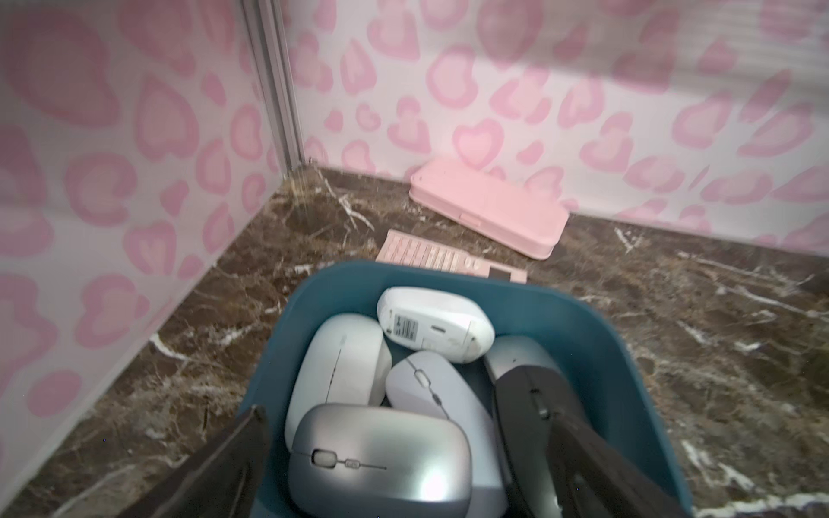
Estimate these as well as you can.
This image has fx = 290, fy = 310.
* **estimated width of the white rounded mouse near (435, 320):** 5 centimetres.
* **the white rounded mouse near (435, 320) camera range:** 23 centimetres.
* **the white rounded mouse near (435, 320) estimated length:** 10 centimetres.
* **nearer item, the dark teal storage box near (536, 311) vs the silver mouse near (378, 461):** The silver mouse.
